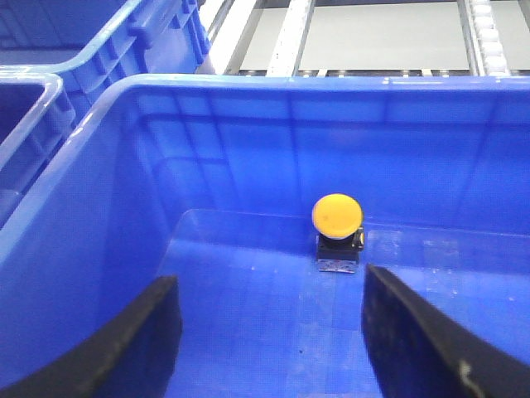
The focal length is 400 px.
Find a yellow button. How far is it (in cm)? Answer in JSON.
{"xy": [337, 213], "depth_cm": 30.4}
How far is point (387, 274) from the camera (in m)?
0.109
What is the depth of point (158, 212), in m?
0.377
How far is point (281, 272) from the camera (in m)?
0.362
